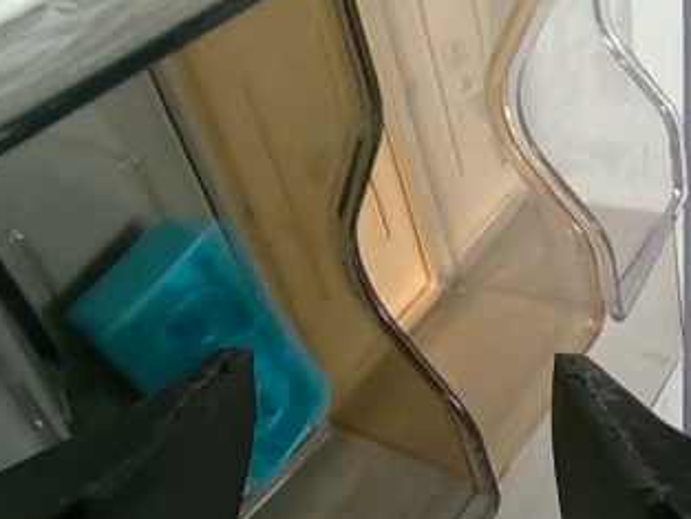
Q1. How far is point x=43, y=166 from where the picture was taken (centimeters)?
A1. 20

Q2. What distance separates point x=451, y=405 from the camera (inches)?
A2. 9

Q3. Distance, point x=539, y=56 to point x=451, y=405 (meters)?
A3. 0.17

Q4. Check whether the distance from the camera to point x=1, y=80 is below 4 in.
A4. No.

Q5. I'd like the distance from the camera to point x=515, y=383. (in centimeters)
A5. 27

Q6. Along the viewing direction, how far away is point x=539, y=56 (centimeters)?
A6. 34

